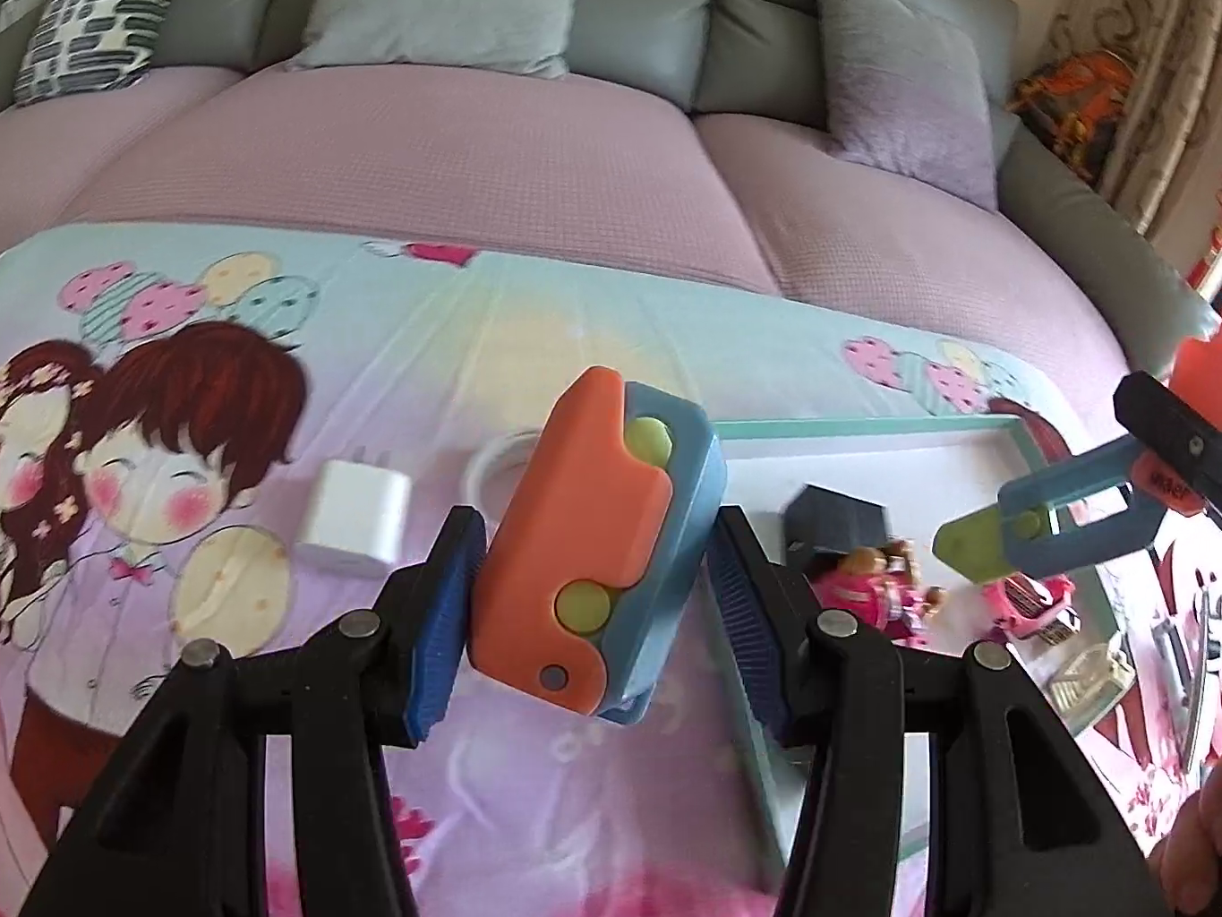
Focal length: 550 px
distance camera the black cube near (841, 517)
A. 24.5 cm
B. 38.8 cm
A. 24.5 cm
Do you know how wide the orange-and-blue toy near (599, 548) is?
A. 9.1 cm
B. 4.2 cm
B. 4.2 cm
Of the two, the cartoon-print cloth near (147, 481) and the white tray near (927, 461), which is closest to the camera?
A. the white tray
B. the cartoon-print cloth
B. the cartoon-print cloth
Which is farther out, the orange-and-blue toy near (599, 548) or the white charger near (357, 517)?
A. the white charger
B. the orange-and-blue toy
A. the white charger
